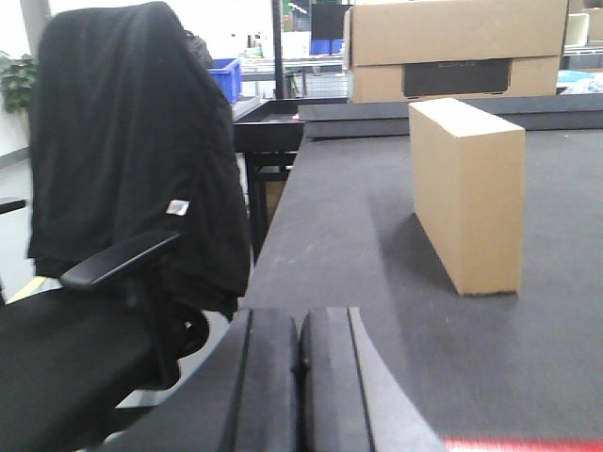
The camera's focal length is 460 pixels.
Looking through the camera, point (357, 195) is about 73.0 cm away.
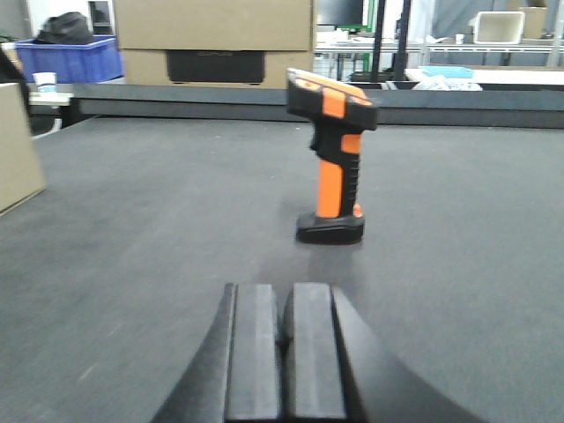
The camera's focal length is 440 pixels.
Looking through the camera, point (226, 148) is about 85.2 cm away.
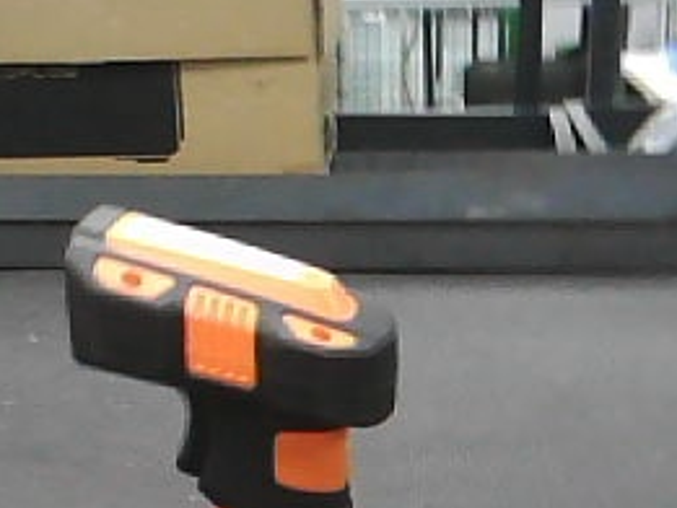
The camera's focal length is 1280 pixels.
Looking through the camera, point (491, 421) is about 71.5 cm away.
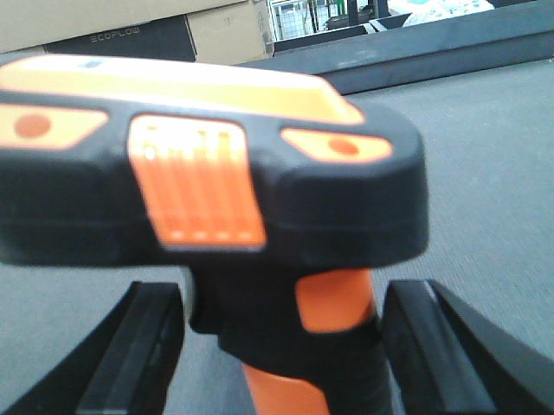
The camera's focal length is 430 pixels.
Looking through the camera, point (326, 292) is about 9.0 cm away.
